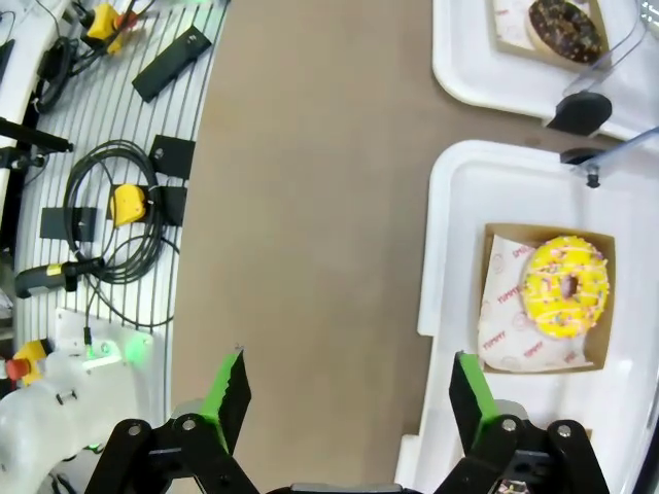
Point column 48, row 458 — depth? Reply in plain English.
That's 12.1 in.
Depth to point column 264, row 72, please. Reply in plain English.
It's roughly 14.6 in from the lens.
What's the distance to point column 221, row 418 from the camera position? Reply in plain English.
It's roughly 4.1 in from the lens.
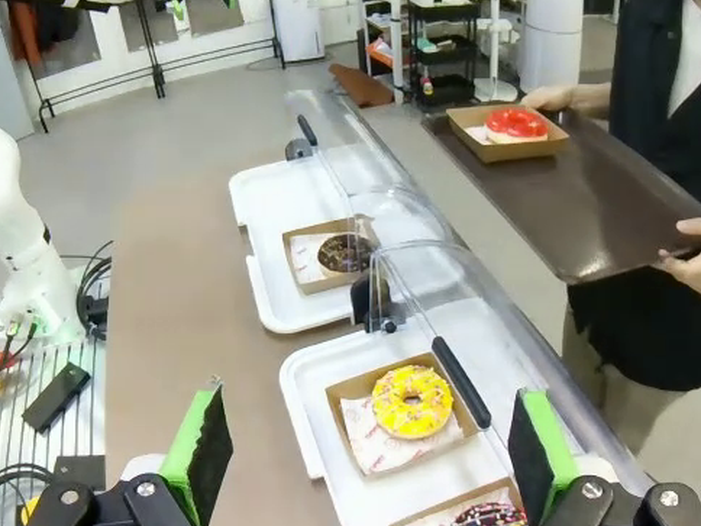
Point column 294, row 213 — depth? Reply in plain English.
That's 36.7 in.
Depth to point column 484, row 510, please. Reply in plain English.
It's roughly 18.7 in from the lens.
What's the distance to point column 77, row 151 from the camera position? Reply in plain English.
It's roughly 130.2 in from the lens.
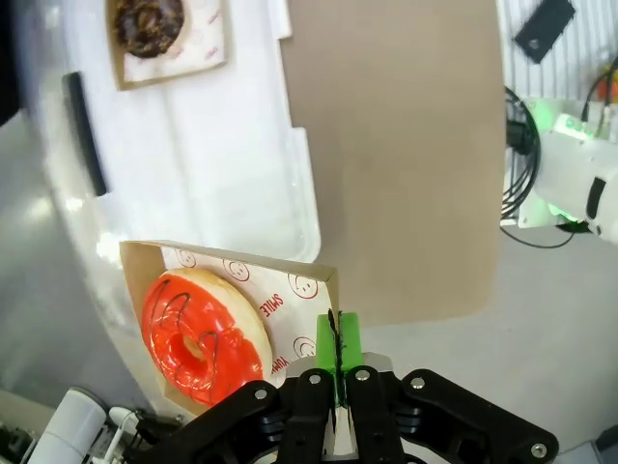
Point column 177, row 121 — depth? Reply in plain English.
That's 15.1 in.
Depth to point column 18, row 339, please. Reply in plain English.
It's roughly 78.5 in from the lens.
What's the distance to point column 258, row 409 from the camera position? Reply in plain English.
It's roughly 3.7 in from the lens.
